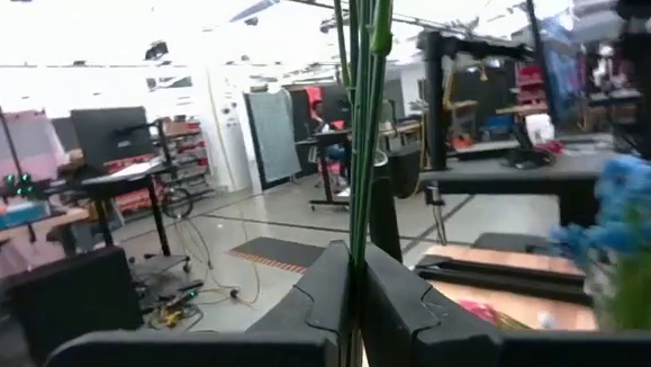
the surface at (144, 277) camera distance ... 312 centimeters
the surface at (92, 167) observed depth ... 264 centimeters
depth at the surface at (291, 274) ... 289 centimeters
